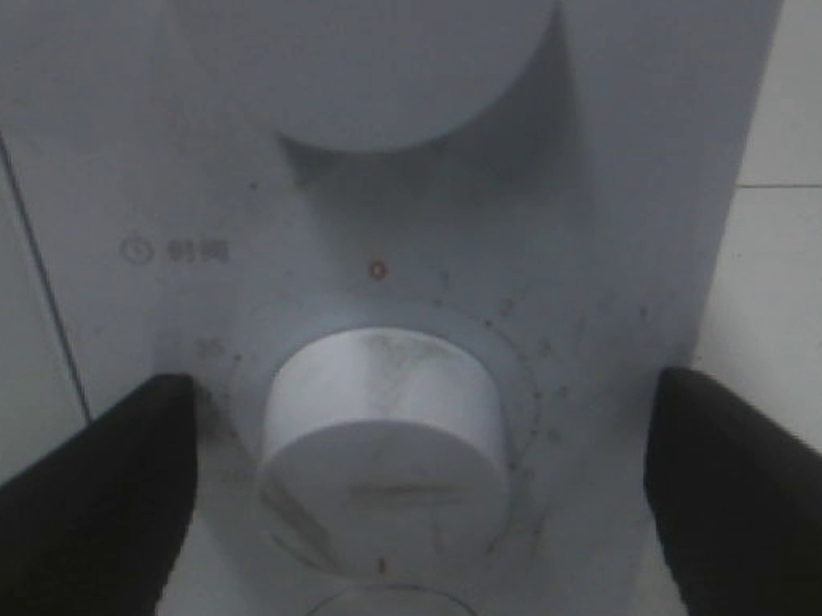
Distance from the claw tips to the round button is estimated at 5.5 cm.
